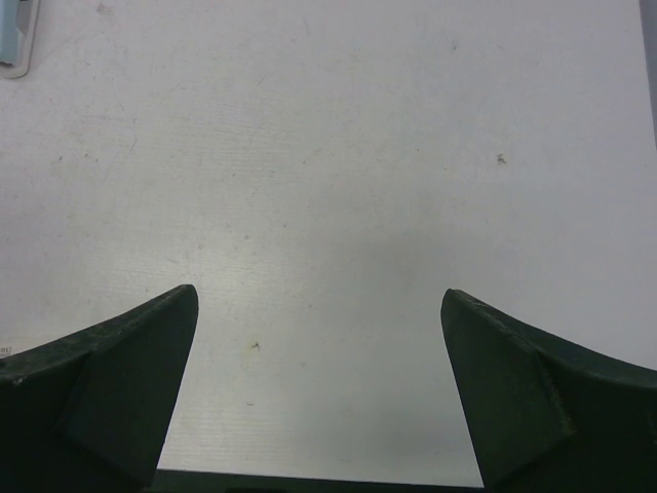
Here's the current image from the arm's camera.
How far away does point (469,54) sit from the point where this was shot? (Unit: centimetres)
~45.5 centimetres.
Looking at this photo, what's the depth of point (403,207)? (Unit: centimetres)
~40.5 centimetres.
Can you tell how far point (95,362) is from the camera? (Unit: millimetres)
~83 millimetres.
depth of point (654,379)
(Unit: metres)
~0.068 metres.
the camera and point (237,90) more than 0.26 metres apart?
Yes.
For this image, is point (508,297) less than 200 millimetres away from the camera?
No.
